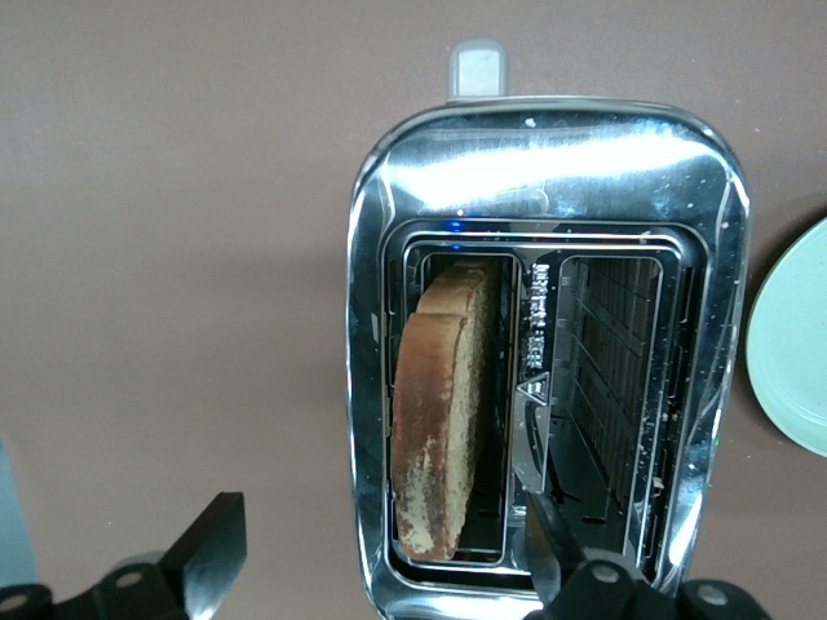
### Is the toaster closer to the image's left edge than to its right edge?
no

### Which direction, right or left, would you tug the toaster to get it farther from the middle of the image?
right

